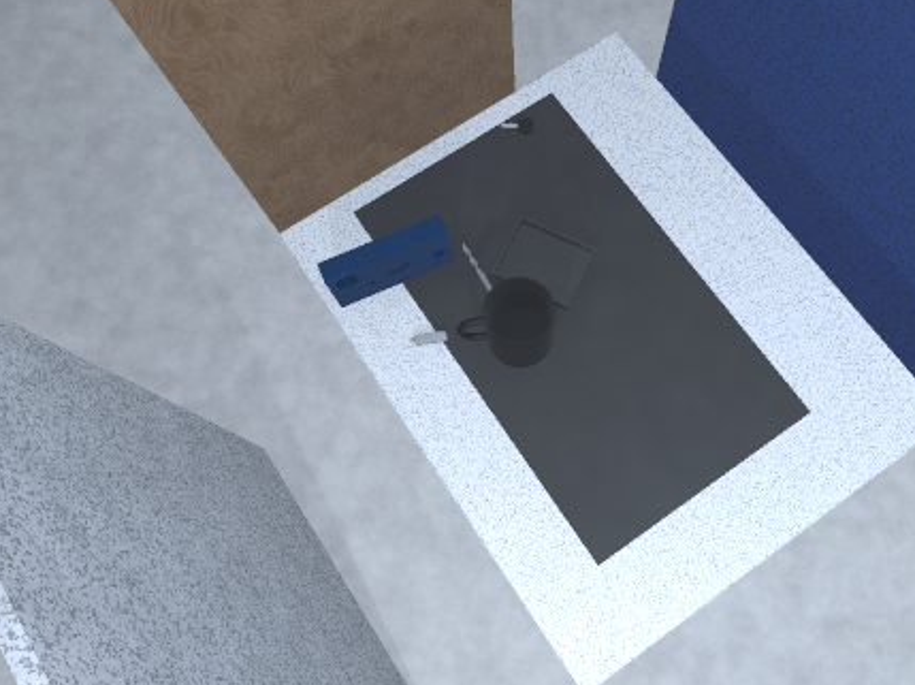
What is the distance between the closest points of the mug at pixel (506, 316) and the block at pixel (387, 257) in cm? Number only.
9.8

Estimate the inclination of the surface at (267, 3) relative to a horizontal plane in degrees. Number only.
90

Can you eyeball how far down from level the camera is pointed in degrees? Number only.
71

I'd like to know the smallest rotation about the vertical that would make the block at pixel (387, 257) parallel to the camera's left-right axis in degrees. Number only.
23

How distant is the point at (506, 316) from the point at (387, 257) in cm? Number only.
17.5

